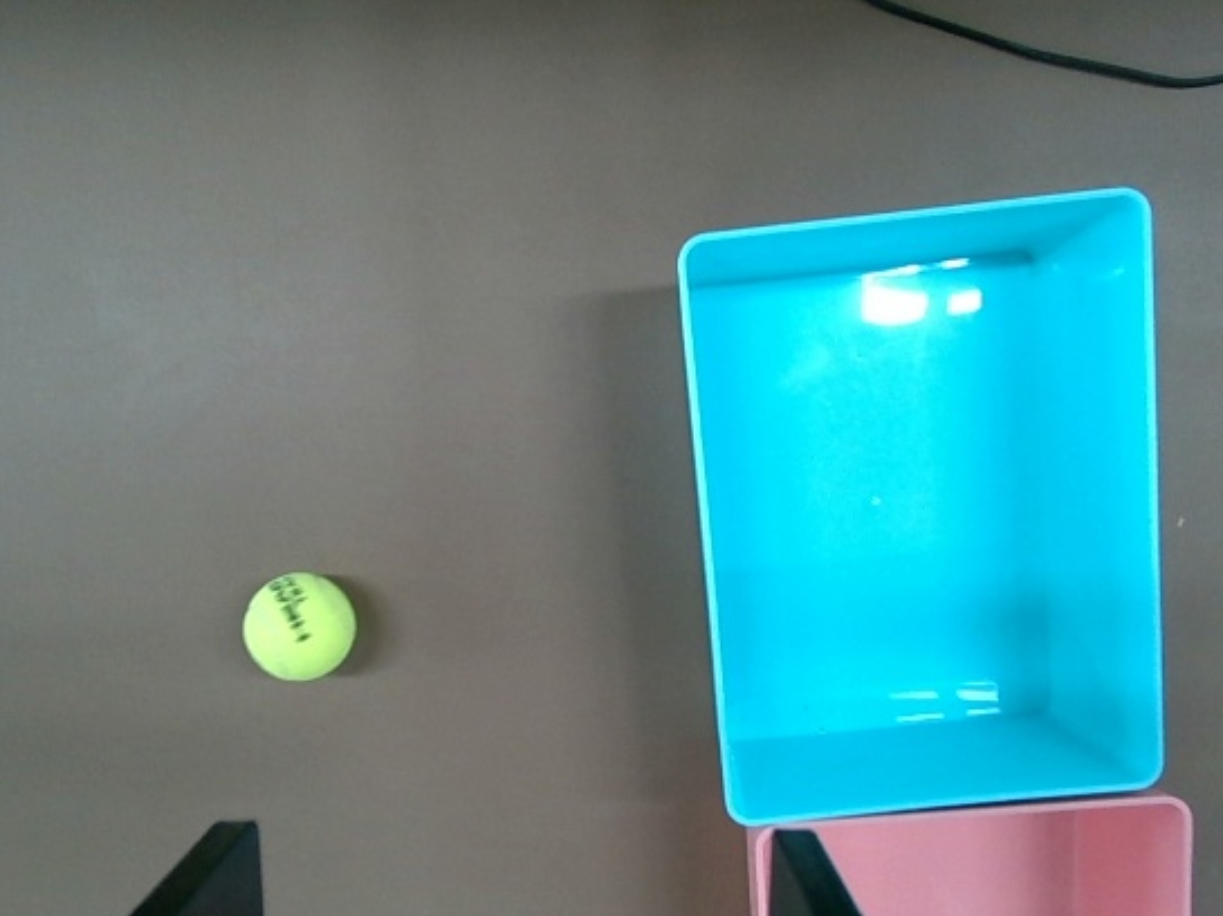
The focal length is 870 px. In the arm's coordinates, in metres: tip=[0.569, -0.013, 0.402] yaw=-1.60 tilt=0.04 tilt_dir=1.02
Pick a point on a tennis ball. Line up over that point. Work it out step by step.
Tennis ball: pixel (297, 616)
Going straight down, the gripper lands at: (581, 564)
Gap right in the picture ≈ -0.165 m
Gap up in the picture ≈ -0.021 m
Picture right, in the arm's axes = (cos(yaw), sin(yaw)) = (cos(-1.60), sin(-1.60)) = (-0.029, -1.000)
Picture up, in the arm's axes = (-sin(yaw), cos(yaw)) = (1.000, -0.029)
Move = gap right × picture right + gap up × picture up = -0.165 × (-0.029, -1.000) + (-0.021) × (1.000, -0.029) = (-0.016, 0.166) m
New position = tip + move = (0.569, -0.013) + (-0.016, 0.166) = (0.553, 0.153) m
Length of the move = √((-0.016)² + 0.166²) = 0.167 m
Already lined up (within 0.02 m)? 0.167 ≥ 0.02, so no
